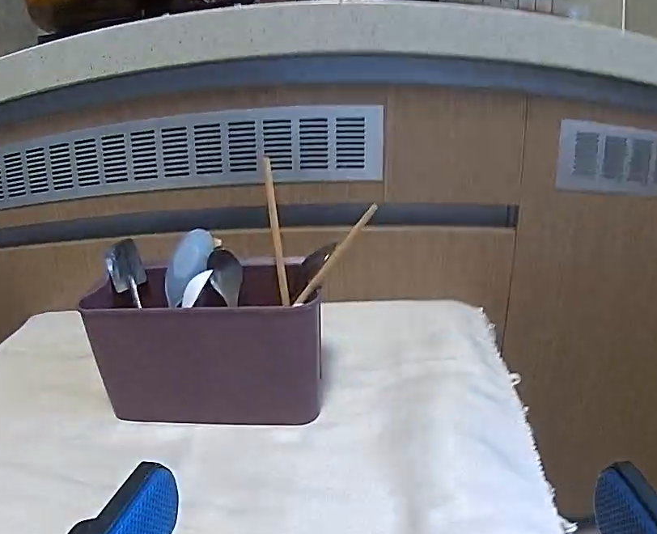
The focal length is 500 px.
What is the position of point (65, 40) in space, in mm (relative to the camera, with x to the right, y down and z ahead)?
(-290, -250, 447)

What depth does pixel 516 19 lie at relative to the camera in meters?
0.426

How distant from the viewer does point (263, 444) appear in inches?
13.87

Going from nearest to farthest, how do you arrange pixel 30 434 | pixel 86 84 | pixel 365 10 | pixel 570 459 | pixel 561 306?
1. pixel 30 434
2. pixel 365 10
3. pixel 86 84
4. pixel 561 306
5. pixel 570 459

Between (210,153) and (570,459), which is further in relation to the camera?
(570,459)

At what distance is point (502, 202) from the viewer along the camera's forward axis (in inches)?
20.47

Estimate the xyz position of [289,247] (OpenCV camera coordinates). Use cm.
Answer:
(-4.3, -2.2, 55.1)

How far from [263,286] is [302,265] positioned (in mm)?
38

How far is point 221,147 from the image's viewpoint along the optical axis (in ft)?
1.680

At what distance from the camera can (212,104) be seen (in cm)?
49.7

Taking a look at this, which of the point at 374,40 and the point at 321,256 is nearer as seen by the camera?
the point at 321,256

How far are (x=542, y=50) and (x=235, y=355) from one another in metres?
0.406

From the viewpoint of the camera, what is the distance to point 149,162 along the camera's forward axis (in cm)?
52.0

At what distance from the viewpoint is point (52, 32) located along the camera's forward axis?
2.203 feet

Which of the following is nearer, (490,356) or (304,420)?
(304,420)

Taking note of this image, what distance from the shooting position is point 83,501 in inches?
11.55

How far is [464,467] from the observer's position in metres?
0.308

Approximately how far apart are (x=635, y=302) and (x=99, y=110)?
27.12 inches

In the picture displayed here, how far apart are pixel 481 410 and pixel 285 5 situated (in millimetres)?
408

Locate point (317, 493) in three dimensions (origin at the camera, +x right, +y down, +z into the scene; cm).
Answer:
(-1.0, 14.8, 30.4)

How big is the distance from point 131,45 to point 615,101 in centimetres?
52.0

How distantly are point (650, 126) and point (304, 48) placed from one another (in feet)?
1.296

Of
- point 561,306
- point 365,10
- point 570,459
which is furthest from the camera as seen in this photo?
point 570,459
